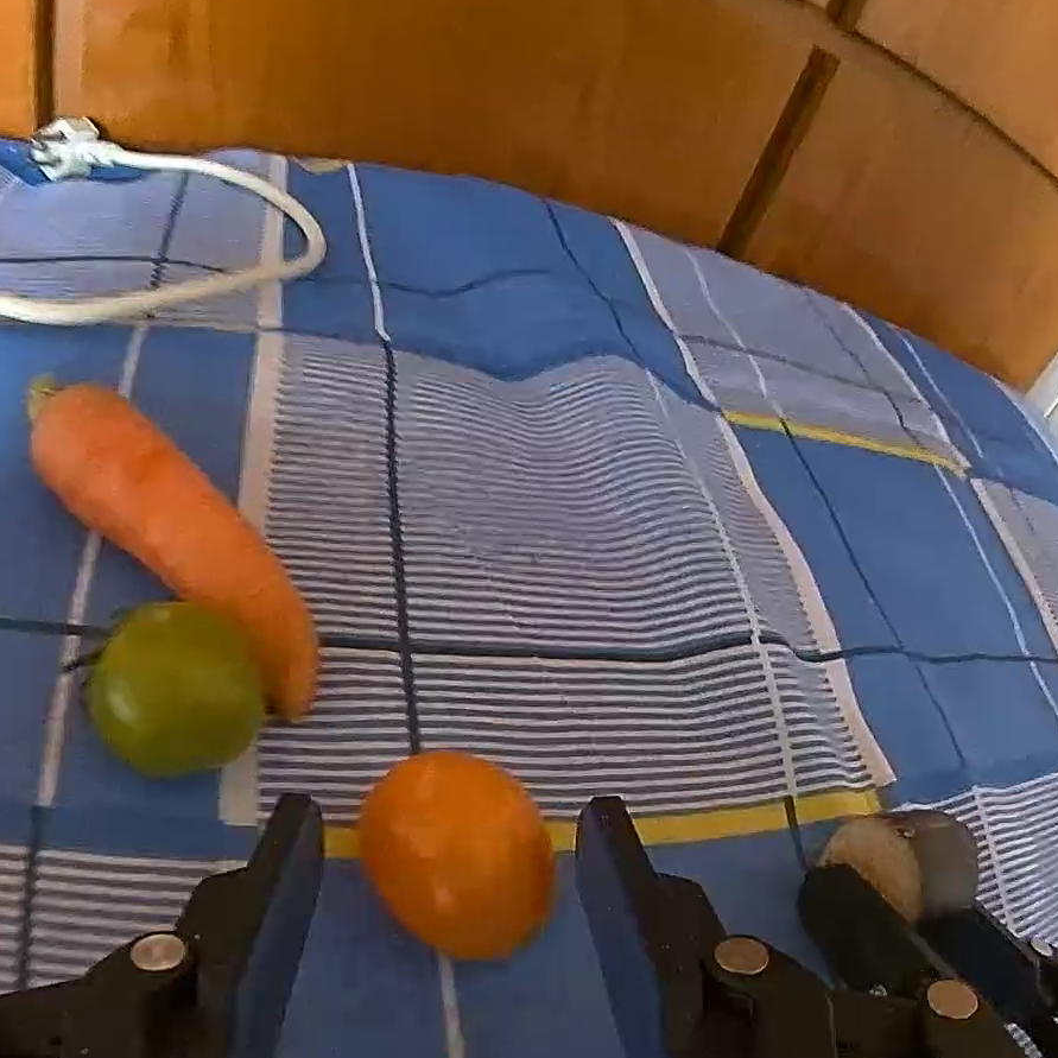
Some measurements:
(1) Does a band rising from the image's bottom edge touch the carrot before it touches the orange located at (456, 854)?
Solution: no
(2) If a robot asked for the leftmost of the carrot and the orange located at (456, 854) picked the carrot, did it make a mistake?
Solution: no
(3) If the robot exchanged the positions of the orange located at (456, 854) and the carrot, would the carrot appear on the left or right of the orange located at (456, 854)?
Solution: right
